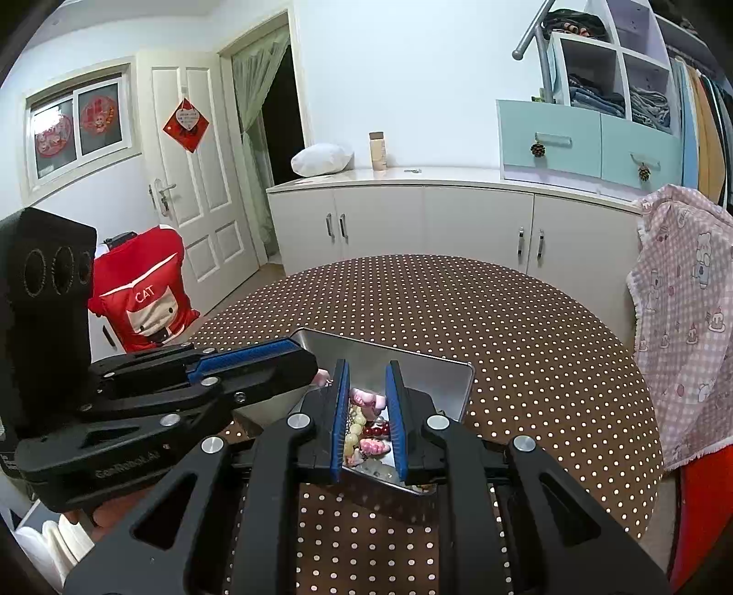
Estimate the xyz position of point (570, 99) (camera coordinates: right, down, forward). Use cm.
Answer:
(66.7, -64.9, 56.0)

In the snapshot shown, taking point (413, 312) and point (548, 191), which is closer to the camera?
point (413, 312)

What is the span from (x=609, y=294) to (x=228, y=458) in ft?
3.57

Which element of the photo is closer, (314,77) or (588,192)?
(588,192)

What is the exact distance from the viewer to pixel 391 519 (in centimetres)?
14.2

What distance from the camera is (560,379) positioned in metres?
0.21

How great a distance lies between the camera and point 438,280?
1.323 ft

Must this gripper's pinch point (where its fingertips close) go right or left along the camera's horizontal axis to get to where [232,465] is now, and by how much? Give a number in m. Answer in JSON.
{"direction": "left", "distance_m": 0.038}

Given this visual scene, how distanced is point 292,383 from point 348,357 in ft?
0.33

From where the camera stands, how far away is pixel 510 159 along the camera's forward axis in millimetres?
780

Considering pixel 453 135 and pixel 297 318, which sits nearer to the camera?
pixel 297 318

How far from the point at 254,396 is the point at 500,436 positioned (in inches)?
7.13

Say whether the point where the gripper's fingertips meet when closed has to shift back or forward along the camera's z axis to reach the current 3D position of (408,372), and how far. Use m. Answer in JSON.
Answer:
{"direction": "forward", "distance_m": 0.066}

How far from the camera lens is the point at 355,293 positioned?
1.307ft

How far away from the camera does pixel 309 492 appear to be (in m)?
0.16

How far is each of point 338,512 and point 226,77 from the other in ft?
8.67

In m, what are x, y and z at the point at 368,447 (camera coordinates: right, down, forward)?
(0.002, 0.107, 0.183)

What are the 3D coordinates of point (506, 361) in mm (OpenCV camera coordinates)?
(138, 62, 249)

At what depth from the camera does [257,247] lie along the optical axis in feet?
7.70

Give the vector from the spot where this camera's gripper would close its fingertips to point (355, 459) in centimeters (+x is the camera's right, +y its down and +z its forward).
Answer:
(-0.9, 7.8, 4.9)

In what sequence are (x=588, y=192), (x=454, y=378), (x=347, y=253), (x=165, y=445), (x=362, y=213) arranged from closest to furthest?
1. (x=165, y=445)
2. (x=454, y=378)
3. (x=588, y=192)
4. (x=362, y=213)
5. (x=347, y=253)

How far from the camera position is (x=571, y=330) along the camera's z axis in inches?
10.42

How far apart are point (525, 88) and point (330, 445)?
1.41m

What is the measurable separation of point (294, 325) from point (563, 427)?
1.034ft

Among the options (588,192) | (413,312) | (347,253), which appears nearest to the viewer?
(413,312)

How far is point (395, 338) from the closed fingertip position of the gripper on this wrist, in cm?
17.8

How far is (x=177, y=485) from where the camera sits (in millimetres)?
46
